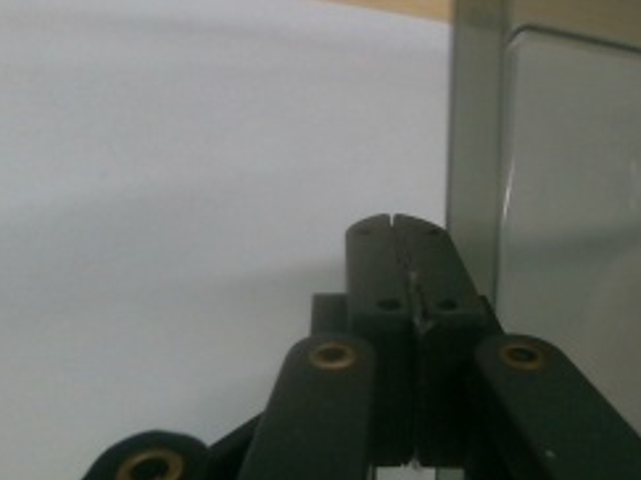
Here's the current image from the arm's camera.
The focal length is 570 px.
Operator: quick q: the surface at (246, 214) farther from cam than the surface at (19, 178)?
(1) No (2) Yes
Robot: 2
Operator: quick q: the surface at (460, 415) farther from cam than the surface at (162, 275)?
(1) No (2) Yes
Robot: 1
Operator: quick q: the surface at (328, 325) farther from cam than the surface at (259, 185)?
(1) Yes (2) No
Robot: 2
Operator: Check whether the distance from the camera to the surface at (122, 259) is below 100 mm.
(1) No (2) Yes
Robot: 1
Operator: Estimate, in the real 3D scene, the distance from the surface at (19, 178) to the surface at (460, 415).
(1) 126 mm (2) 234 mm
Robot: 1
